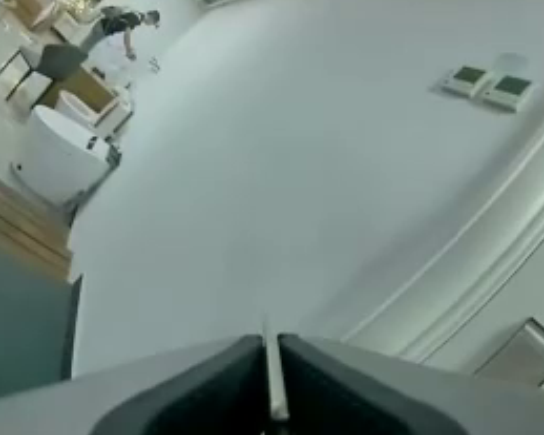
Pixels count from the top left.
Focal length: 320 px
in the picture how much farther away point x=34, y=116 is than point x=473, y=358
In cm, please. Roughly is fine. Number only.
133

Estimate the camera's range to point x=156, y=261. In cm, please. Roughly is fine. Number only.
100

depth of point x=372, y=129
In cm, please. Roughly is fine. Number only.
73

